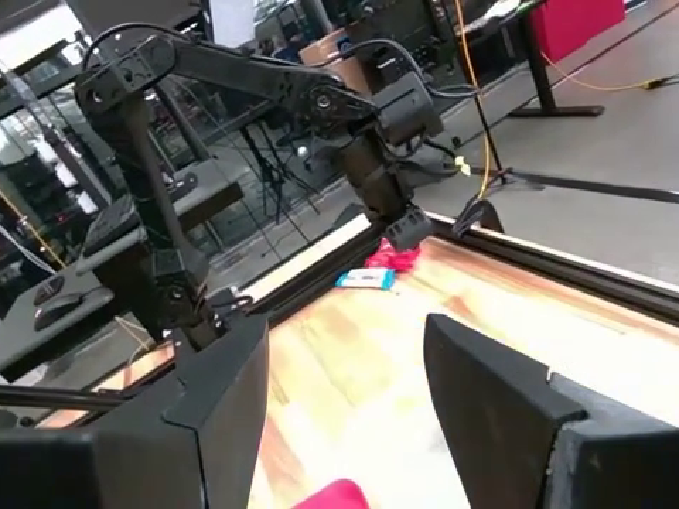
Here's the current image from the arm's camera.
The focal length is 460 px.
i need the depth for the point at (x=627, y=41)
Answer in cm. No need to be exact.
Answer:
approximately 373 cm
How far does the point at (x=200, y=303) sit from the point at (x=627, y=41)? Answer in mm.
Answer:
approximately 4312 mm
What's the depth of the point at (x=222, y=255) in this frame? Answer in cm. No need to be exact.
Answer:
approximately 366 cm
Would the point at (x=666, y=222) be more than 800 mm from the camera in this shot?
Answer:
yes
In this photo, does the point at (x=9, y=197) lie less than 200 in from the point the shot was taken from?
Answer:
yes
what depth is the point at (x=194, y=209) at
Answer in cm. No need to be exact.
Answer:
approximately 104 cm
